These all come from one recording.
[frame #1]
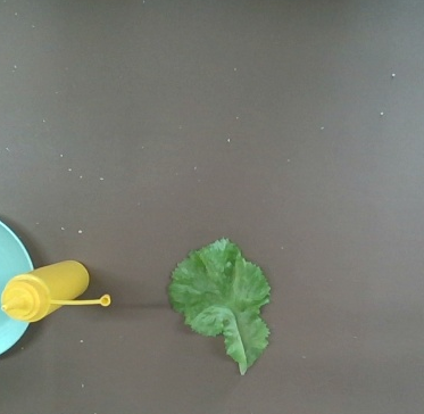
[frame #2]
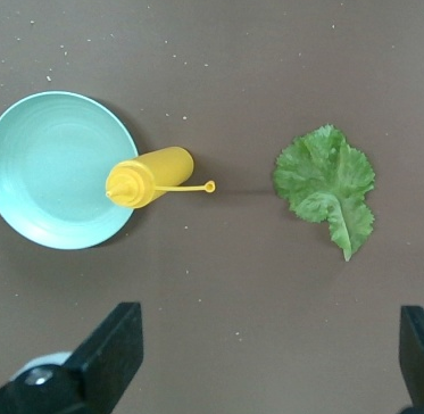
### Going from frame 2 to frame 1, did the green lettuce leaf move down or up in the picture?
Down.

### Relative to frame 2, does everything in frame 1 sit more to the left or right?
Left.

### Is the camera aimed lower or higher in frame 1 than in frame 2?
Higher.

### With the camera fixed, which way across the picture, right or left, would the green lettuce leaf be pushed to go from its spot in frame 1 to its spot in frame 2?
Right.

